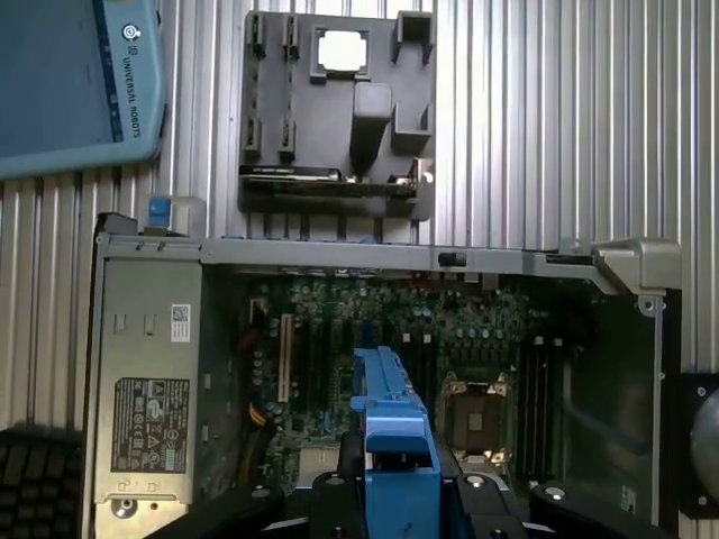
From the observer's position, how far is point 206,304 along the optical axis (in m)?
0.32

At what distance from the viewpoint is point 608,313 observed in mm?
386

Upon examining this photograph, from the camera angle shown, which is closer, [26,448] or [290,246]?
[290,246]

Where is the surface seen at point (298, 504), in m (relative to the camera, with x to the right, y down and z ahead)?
(-0.013, 0.051, 0.097)

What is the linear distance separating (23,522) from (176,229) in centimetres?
35.1

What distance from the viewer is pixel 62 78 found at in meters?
0.44

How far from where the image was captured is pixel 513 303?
1.512ft

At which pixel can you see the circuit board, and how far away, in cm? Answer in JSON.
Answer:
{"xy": [336, 326], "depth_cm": 45.2}

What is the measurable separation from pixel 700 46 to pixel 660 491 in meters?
0.49

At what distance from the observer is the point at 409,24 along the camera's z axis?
0.46m

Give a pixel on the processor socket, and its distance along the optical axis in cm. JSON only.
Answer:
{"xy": [479, 420], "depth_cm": 45.7}

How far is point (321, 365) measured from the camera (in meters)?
0.45

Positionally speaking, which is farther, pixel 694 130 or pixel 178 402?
pixel 694 130

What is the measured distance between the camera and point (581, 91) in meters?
0.49

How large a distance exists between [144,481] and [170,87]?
15.19 inches

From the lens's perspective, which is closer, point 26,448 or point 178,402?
point 178,402

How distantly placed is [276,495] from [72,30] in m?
0.52

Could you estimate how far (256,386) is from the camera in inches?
17.44

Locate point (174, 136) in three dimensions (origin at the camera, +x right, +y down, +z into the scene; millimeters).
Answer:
(-195, -147, 467)

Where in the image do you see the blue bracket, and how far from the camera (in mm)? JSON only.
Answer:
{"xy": [393, 442], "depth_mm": 109}
